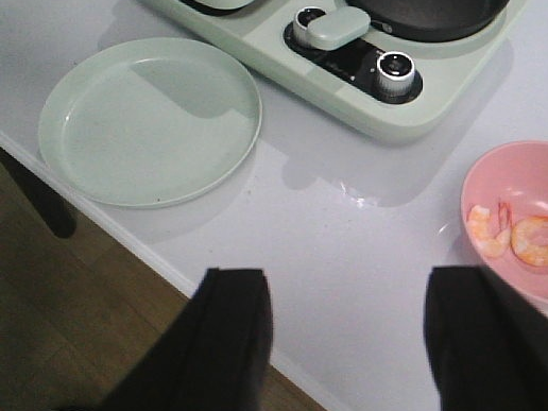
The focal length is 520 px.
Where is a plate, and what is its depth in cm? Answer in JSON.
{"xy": [152, 119], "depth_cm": 46.8}
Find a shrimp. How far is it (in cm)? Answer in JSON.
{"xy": [542, 256], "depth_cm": 40.6}
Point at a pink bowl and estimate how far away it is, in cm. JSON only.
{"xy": [544, 177], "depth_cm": 42.3}
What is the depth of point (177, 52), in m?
0.502
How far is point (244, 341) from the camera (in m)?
0.088
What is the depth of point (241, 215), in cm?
42.8
